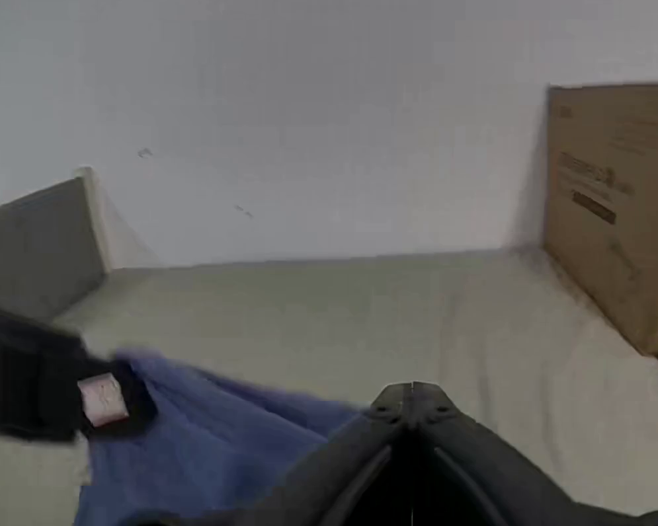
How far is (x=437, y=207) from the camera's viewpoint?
3.453 ft

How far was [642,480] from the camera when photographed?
0.305 metres

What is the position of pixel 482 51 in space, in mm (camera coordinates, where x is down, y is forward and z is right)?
(-579, 848, 396)

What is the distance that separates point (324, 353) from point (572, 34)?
3.505ft

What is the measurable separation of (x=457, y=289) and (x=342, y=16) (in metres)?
0.789

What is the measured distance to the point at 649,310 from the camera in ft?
1.618

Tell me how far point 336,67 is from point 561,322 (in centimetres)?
85.8

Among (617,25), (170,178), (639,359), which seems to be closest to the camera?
(639,359)

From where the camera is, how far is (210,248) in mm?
1226

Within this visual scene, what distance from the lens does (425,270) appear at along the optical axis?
3.246ft

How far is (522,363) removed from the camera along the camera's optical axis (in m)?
0.577

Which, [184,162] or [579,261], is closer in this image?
[579,261]

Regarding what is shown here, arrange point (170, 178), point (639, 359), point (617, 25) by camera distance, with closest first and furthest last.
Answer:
point (639, 359) < point (617, 25) < point (170, 178)

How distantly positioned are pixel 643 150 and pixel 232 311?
0.946 metres

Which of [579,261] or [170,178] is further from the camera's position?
[170,178]

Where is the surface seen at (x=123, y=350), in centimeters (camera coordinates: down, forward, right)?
(20.1, 78.0, -47.5)

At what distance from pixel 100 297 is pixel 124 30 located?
2.781 ft

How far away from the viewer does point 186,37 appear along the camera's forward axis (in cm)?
96.8

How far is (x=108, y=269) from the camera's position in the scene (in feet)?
4.205

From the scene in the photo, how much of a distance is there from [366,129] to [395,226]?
0.977 feet

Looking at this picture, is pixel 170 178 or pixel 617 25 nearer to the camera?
pixel 617 25

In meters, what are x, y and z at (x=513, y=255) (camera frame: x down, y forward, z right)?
(-0.017, 0.995, 0.531)

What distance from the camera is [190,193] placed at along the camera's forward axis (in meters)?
1.161
